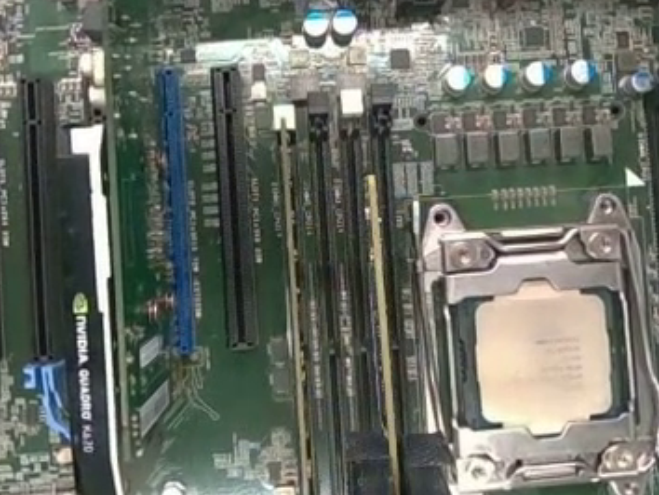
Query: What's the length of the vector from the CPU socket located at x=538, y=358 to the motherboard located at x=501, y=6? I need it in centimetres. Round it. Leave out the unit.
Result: 12
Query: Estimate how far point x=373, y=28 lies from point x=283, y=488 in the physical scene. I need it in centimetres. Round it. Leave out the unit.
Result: 15
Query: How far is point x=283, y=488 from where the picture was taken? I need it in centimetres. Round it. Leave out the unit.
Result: 25
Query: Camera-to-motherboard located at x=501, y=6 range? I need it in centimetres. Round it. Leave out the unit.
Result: 24
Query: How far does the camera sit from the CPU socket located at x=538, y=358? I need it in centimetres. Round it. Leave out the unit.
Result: 24
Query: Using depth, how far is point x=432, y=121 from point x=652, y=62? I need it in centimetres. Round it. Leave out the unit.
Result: 8
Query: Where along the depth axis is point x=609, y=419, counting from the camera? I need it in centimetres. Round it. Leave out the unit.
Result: 24
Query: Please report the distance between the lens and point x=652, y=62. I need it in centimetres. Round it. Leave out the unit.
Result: 24
